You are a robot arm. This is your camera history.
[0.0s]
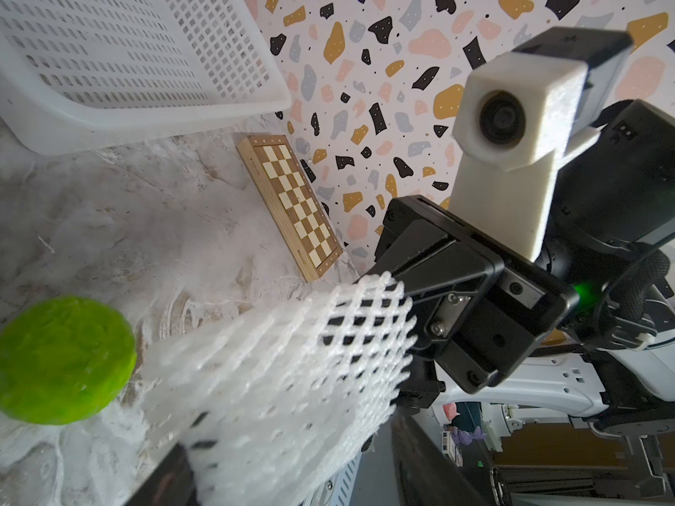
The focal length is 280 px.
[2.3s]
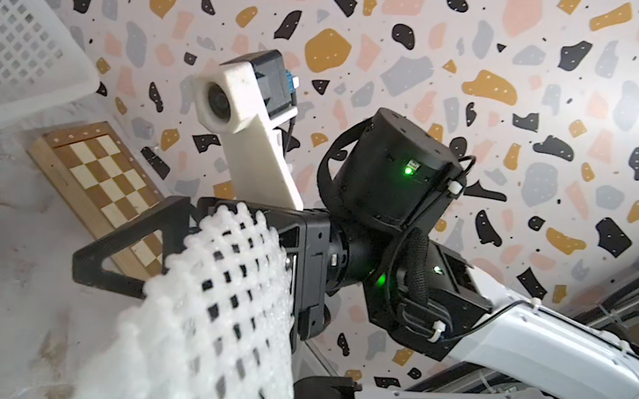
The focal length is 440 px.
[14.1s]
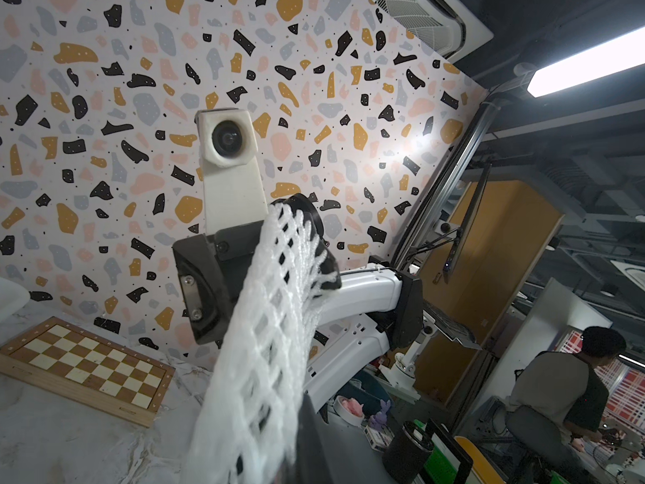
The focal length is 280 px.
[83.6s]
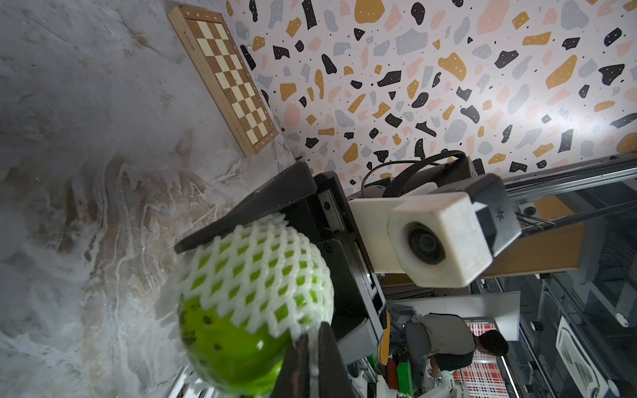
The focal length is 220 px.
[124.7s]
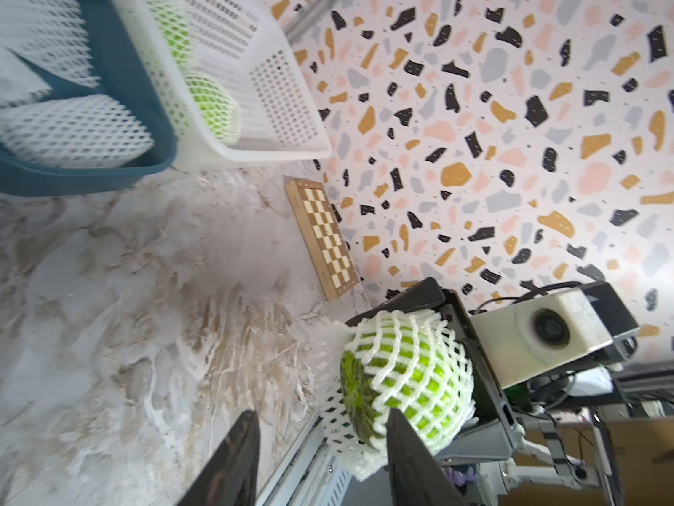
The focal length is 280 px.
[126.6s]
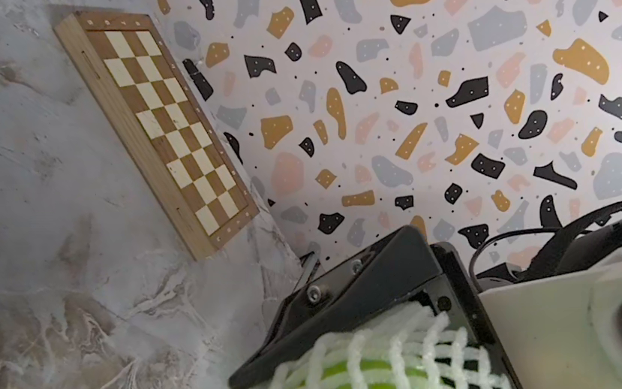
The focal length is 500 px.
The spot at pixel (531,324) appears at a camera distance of 17.1 cm.
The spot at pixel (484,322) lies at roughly 18.2 cm from the camera.
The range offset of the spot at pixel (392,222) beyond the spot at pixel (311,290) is 55.0 cm.
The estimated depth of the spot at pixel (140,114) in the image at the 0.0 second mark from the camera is 18.9 cm.
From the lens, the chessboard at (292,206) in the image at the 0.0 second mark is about 46.4 cm away.
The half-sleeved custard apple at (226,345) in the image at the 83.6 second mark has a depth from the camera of 9.0 cm.
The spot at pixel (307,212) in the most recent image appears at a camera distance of 76.2 cm.
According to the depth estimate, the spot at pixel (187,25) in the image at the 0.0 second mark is 39.7 cm from the camera.
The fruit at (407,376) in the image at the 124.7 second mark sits 14.3 cm from the camera.
